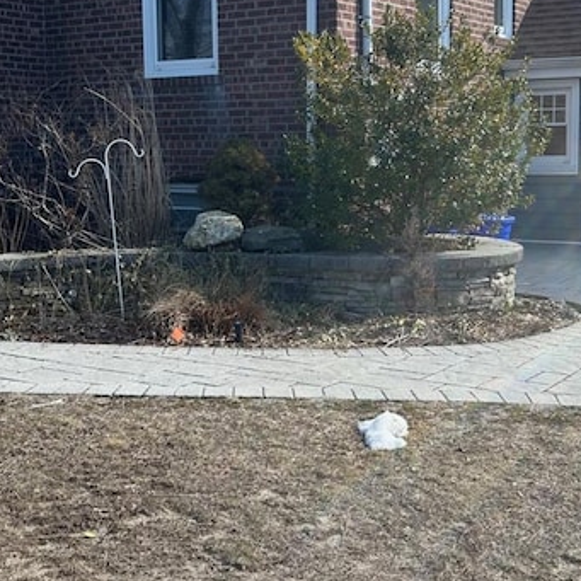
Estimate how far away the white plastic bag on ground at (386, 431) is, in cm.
520.3
